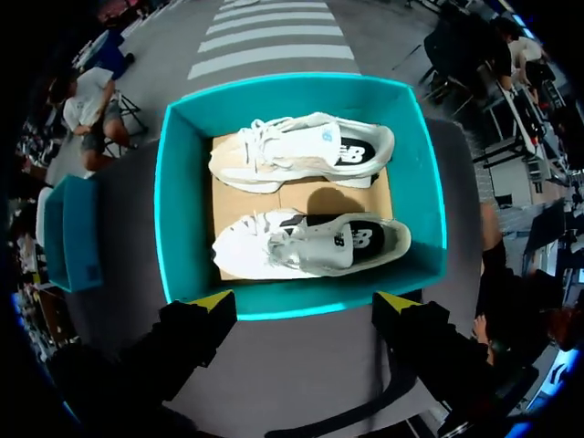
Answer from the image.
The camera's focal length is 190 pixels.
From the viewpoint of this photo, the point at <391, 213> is 34.2cm away.
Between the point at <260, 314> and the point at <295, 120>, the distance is 24.0cm.
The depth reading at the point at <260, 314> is 19.1cm.
